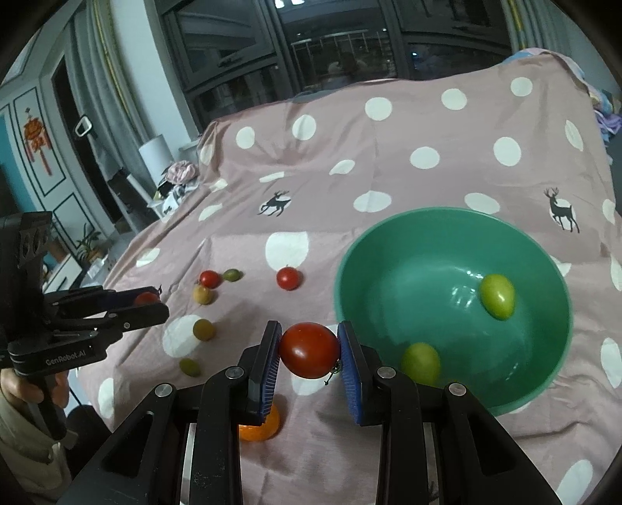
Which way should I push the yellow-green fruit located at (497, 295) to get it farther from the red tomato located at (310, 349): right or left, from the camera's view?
right
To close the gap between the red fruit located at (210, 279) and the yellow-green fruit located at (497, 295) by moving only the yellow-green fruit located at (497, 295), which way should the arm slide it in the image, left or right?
left
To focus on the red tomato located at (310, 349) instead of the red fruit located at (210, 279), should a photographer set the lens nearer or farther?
nearer
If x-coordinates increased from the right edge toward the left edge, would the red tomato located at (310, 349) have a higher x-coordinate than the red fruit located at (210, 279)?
no
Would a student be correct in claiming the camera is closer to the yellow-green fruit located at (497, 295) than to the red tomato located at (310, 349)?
no
